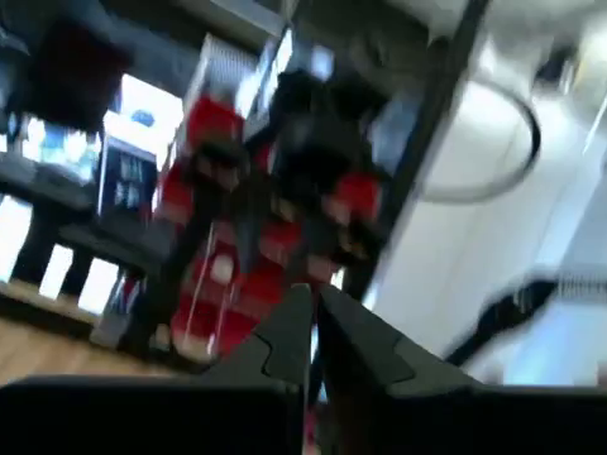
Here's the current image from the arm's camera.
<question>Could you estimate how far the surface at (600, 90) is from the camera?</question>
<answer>2.3 meters.</answer>
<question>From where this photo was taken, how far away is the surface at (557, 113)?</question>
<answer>2.4 meters.</answer>
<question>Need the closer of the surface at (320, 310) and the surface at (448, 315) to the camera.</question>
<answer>The surface at (320, 310).</answer>
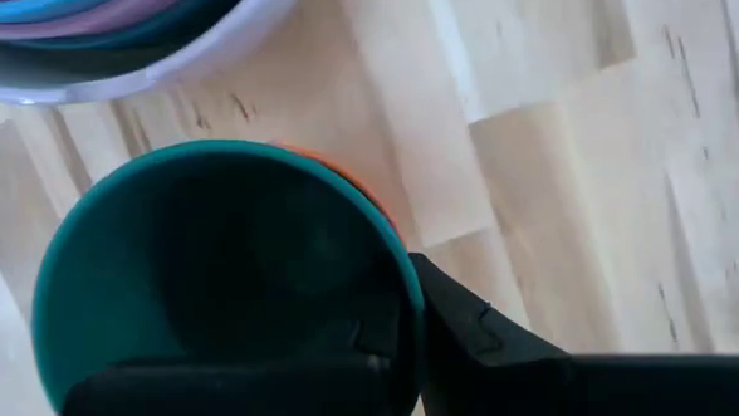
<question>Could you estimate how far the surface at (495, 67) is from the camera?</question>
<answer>0.2 meters.</answer>
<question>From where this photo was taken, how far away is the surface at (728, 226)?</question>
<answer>0.2 meters.</answer>
